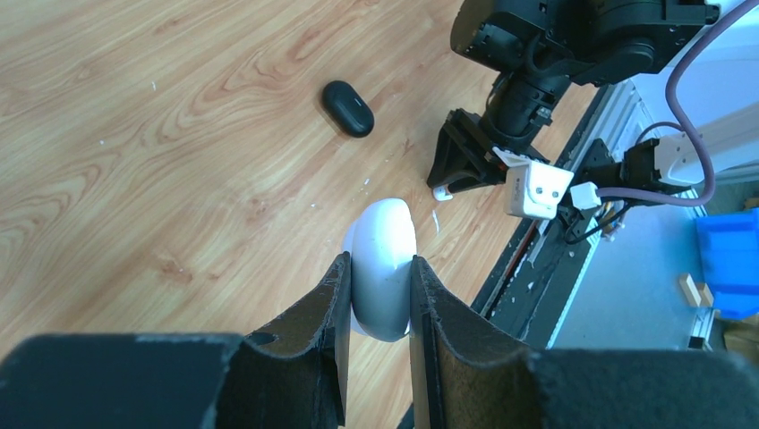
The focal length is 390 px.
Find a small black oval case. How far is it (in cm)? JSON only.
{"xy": [349, 111], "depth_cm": 40.6}
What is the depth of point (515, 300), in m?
0.547
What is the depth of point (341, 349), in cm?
10.2
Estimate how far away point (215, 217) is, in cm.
34.8
